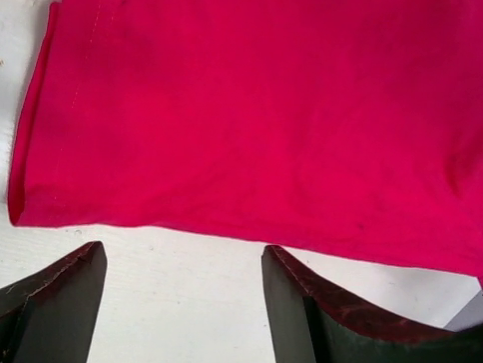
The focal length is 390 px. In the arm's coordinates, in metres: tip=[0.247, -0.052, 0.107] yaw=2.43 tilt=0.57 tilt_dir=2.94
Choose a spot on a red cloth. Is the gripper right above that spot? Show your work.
Red cloth: at (330, 109)
Spot straight below the gripper: (110, 159)
Error right in the picture ~ 0.152 m
Error up in the picture ~ 0.002 m
Picture right, in the arm's axes = (cos(yaw), sin(yaw)) = (cos(2.43), sin(2.43)) = (-0.757, 0.653)
Picture up, in the arm's axes = (-sin(yaw), cos(yaw)) = (-0.653, -0.757)
Move = error right * picture right + error up * picture up = 0.152 * (-0.757, 0.653) + 0.002 * (-0.653, -0.757) = (-0.116, 0.098) m
Target = tip + move = (0.247, -0.052) + (-0.116, 0.098) = (0.131, 0.046) m
Length of the move = sqrt((-0.116)**2 + 0.098**2) = 0.152 m
Lined up (within 0.02 m)? 0.152 >= 0.02, so no
